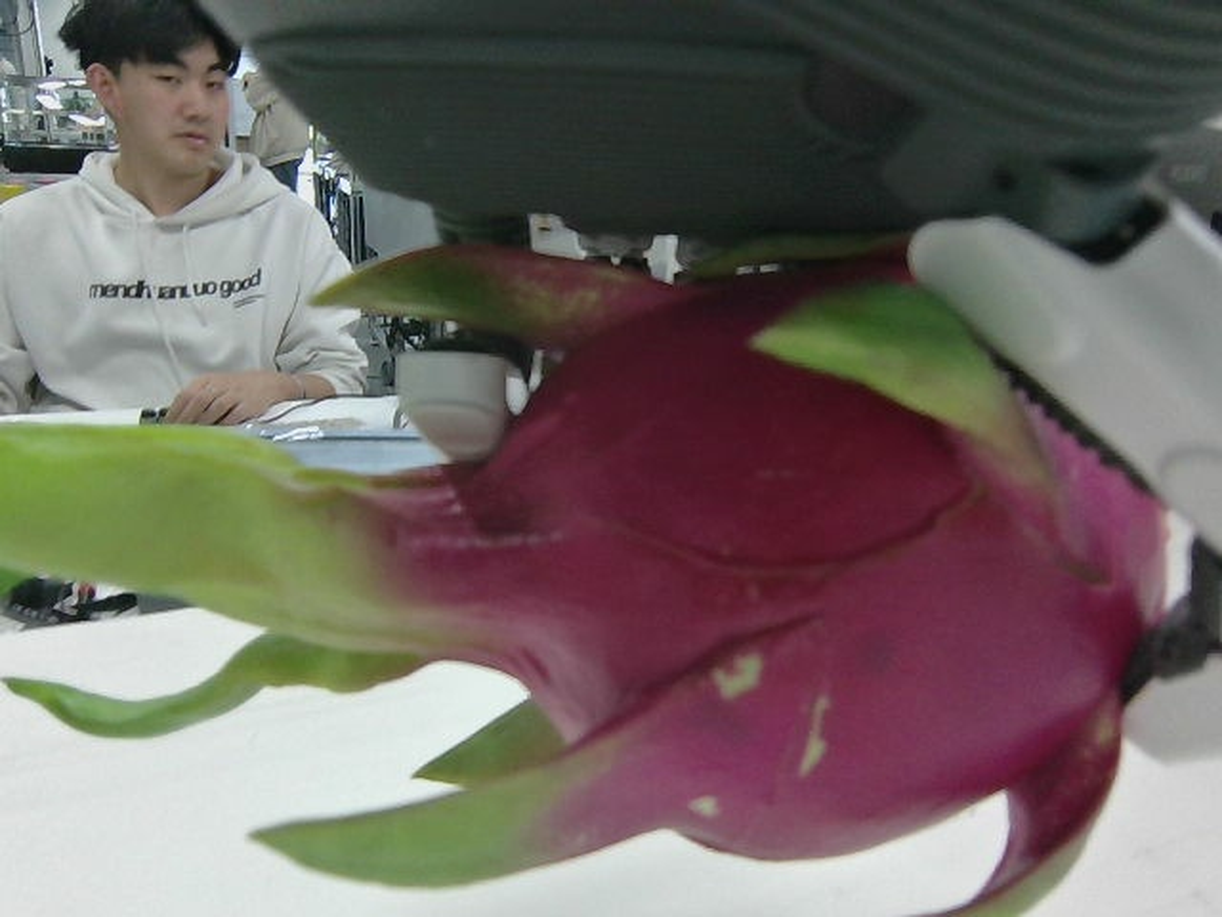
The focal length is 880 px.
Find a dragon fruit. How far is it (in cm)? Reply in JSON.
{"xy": [812, 597], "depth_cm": 11.1}
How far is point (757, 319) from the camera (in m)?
0.110
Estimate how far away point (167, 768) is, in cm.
41.5
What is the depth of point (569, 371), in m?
0.120
